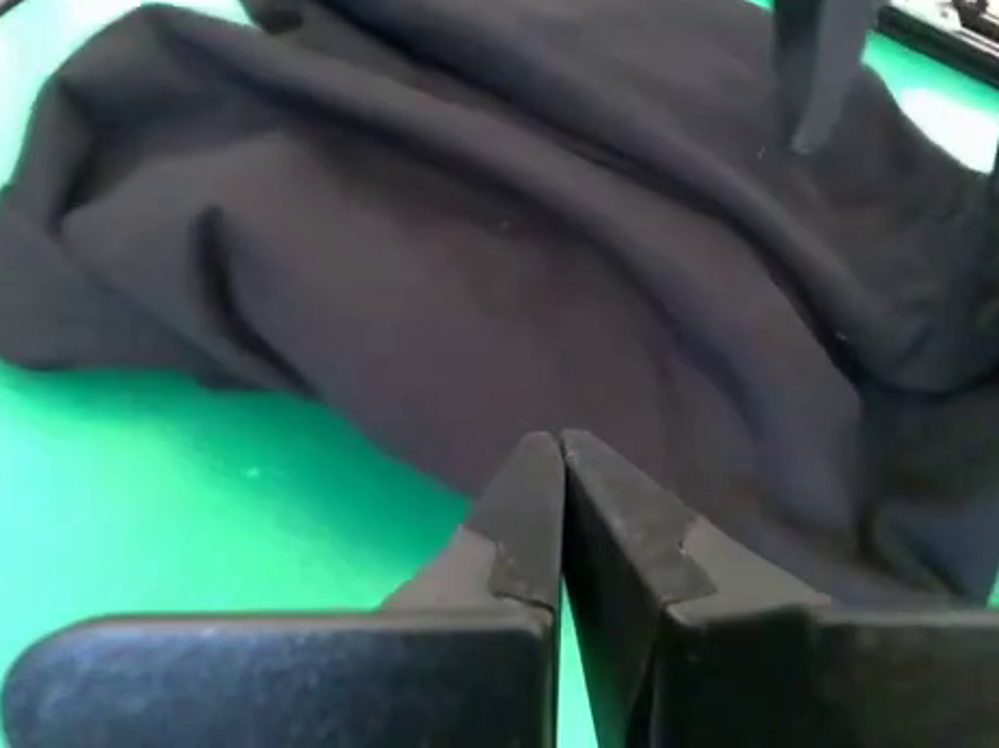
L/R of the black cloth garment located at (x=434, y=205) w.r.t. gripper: Left
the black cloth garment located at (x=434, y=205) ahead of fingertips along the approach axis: 9.7 centimeters
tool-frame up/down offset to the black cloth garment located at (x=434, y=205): 2.8 centimeters up
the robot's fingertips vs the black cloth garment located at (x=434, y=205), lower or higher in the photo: Lower
